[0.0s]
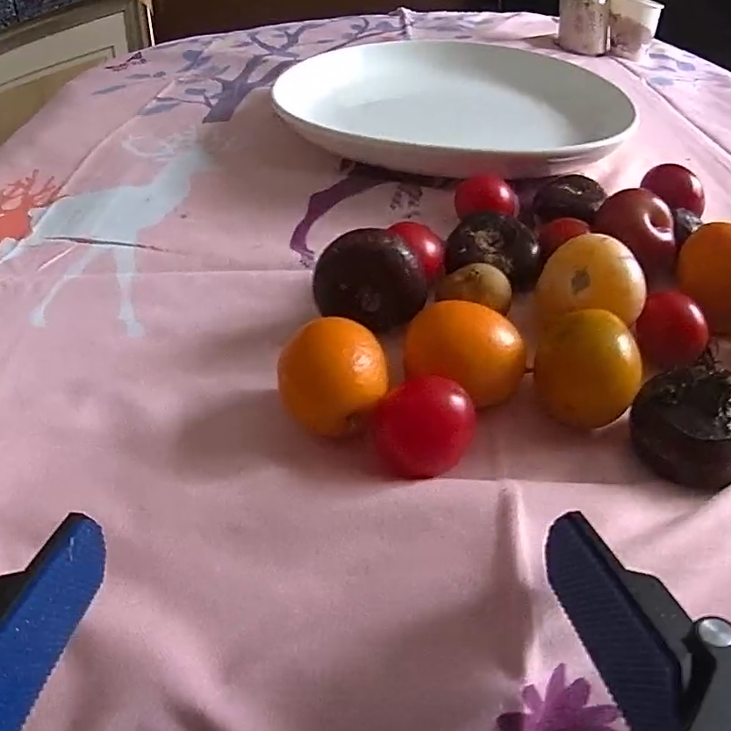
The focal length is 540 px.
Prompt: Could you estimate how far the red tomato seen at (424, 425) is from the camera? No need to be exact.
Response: 15 cm

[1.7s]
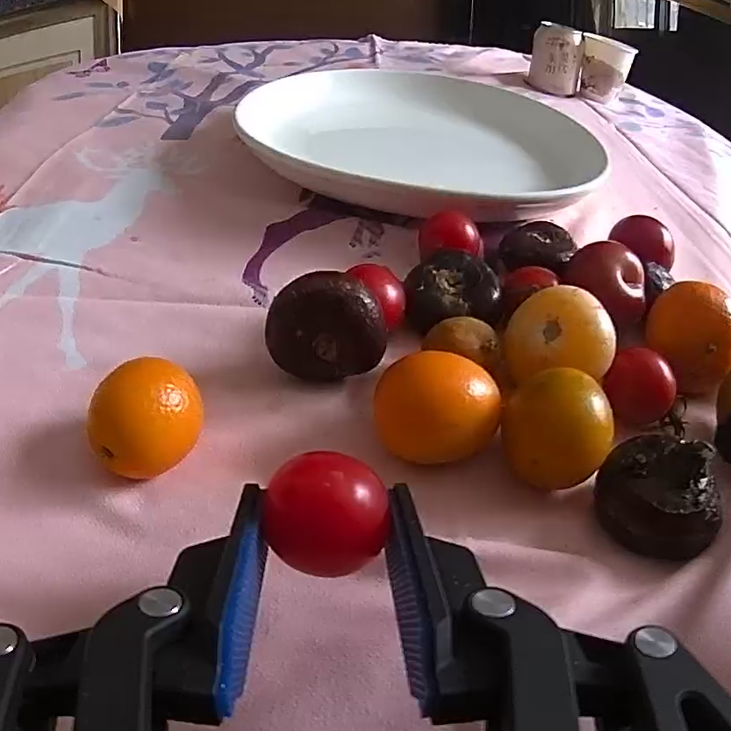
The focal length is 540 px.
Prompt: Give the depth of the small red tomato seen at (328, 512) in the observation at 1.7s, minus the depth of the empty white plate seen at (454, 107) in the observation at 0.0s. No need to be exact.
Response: -26 cm

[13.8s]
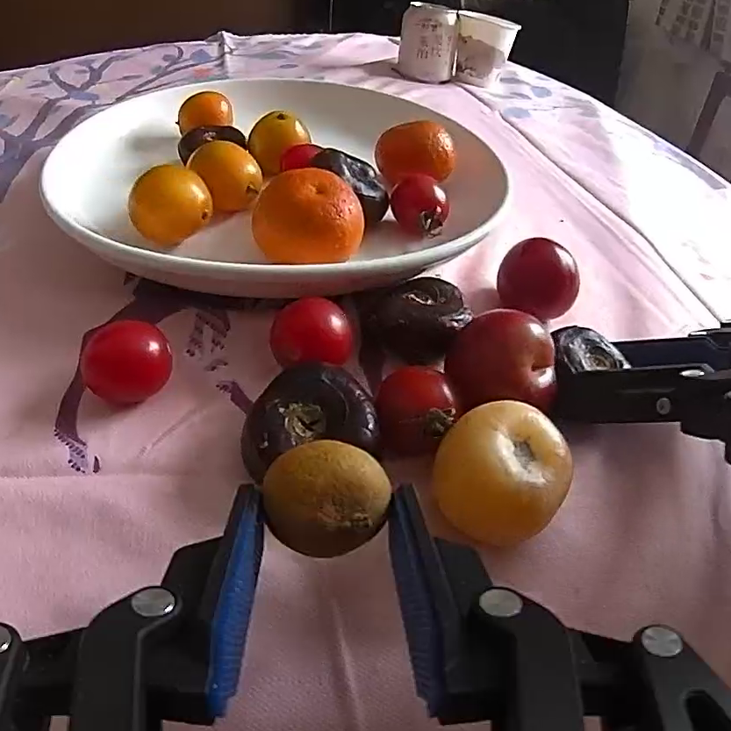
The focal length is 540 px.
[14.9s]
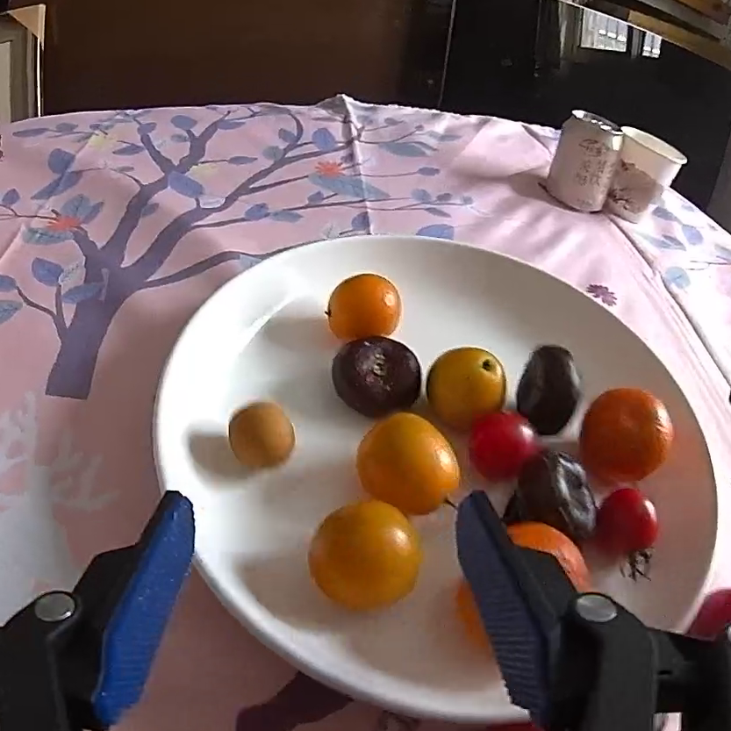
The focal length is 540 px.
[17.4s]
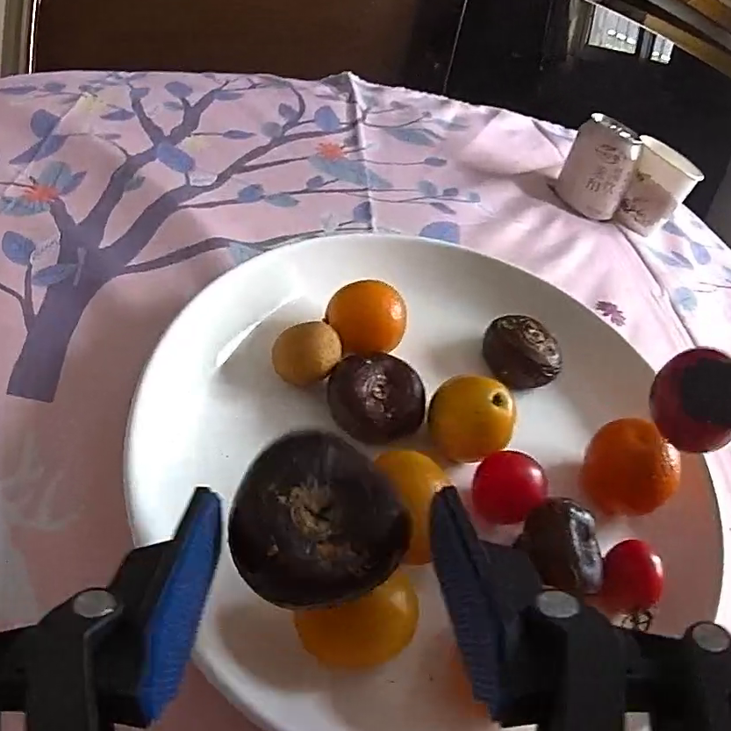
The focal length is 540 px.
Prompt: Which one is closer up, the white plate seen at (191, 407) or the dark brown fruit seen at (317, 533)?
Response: the dark brown fruit

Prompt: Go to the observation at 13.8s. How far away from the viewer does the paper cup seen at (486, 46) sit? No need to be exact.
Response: 51 cm

